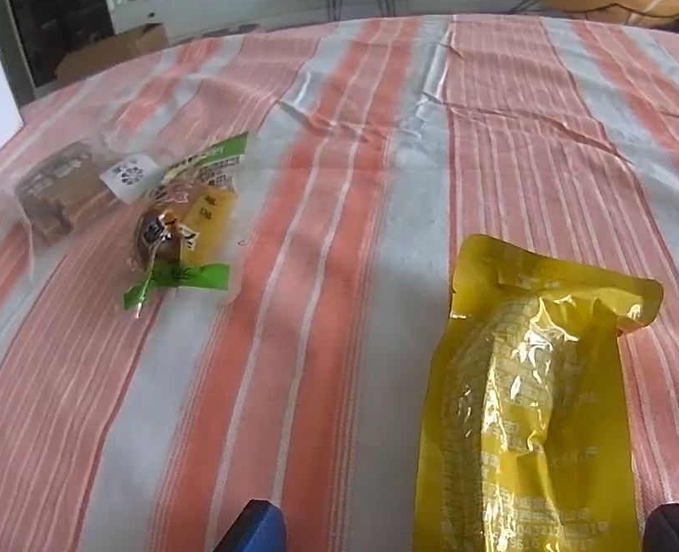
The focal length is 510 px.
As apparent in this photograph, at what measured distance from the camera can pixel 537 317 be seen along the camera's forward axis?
0.118 meters

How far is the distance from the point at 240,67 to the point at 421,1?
2.358m

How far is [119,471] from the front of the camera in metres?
0.139

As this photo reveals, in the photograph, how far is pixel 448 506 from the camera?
0.312 ft

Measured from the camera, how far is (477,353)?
114 mm

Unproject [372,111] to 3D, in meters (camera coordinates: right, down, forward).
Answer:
(0.015, -0.095, 0.286)

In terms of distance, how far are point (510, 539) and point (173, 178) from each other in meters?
0.217

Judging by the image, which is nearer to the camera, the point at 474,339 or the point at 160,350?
the point at 474,339

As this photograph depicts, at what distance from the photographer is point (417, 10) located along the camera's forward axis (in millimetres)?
2386

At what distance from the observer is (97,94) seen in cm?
47.8

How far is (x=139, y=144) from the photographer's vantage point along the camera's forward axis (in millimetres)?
325

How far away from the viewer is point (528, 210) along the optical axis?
0.630ft

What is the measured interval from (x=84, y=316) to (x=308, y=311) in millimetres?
105

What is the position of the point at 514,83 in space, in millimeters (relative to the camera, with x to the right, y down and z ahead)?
(103, -127, 297)

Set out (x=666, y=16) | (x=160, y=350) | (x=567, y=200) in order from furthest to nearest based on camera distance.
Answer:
1. (x=666, y=16)
2. (x=567, y=200)
3. (x=160, y=350)

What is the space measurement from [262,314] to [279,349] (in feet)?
0.061

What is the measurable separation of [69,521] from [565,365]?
0.150 m

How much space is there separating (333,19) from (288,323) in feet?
8.910

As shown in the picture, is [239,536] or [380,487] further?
[380,487]

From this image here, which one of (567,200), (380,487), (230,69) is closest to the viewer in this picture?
(380,487)

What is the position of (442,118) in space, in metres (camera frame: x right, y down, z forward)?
(0.051, -0.086, 0.265)

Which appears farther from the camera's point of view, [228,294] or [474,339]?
[228,294]

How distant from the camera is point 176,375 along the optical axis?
0.163 metres
